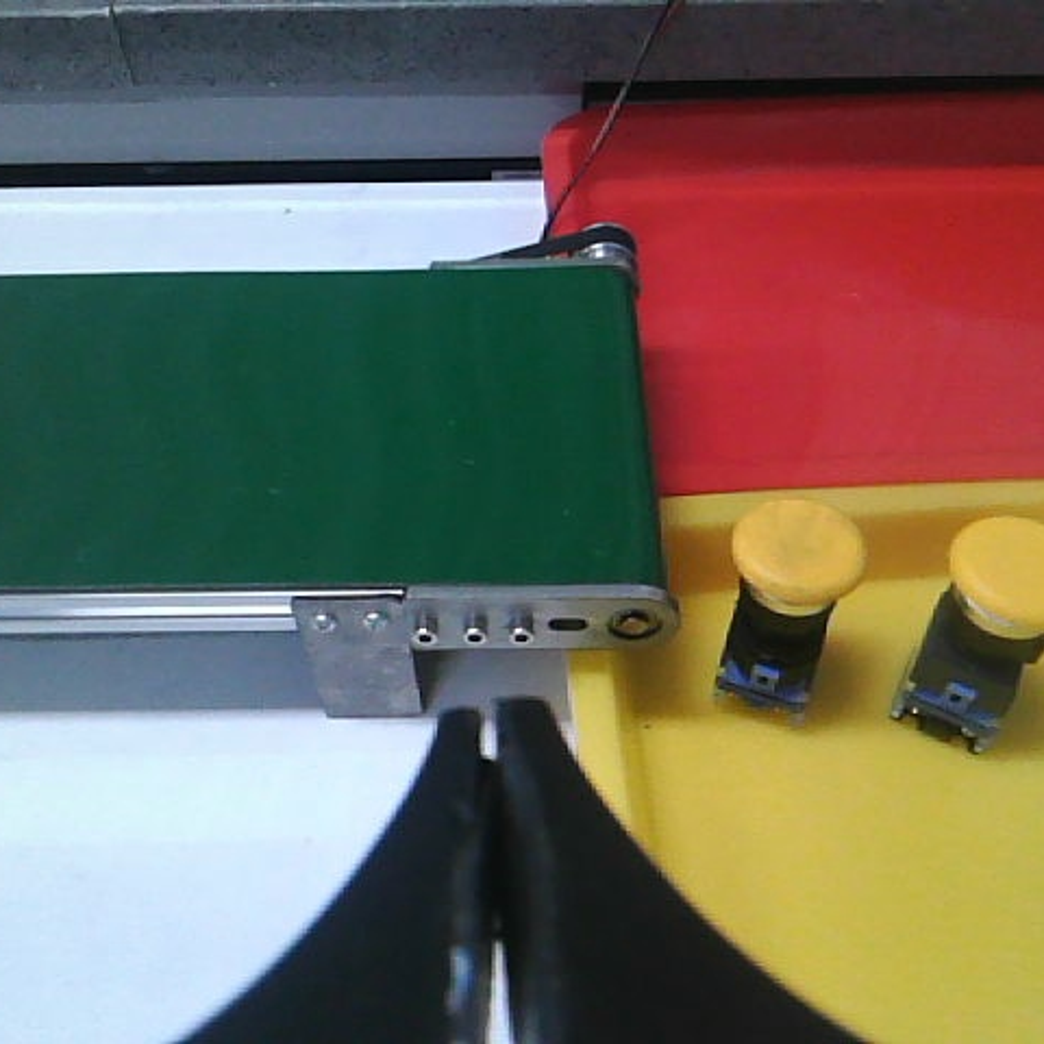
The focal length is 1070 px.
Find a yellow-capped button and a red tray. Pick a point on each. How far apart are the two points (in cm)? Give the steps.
Yellow-capped button: at (1021, 577), depth ≈ 30.0 cm
Red tray: at (905, 288), depth ≈ 49.7 cm
Difference across the image ≈ 12.7 cm
Depth difference = 49.7 − 30.0 = 19.7 cm
Straight-line distance = √(difference across the image² + depth difference²) = √(12.7² + 19.7²) = 23.4 cm
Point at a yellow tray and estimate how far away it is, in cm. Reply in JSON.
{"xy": [934, 890], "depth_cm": 31.9}
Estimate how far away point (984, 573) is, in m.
0.302
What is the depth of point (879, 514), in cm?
37.8
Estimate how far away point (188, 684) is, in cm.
37.7
